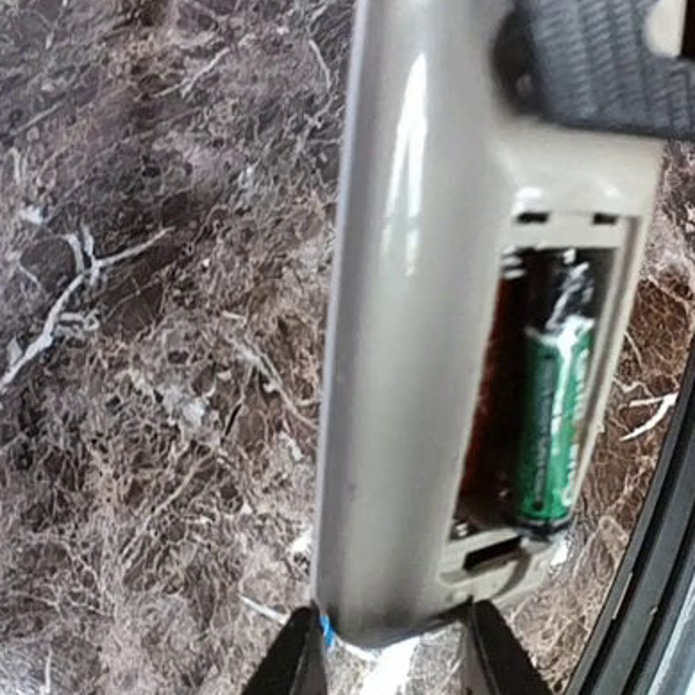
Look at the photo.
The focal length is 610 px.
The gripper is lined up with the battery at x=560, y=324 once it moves 2 cm to the right and 5 cm up.
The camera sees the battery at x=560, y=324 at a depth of 8 cm.
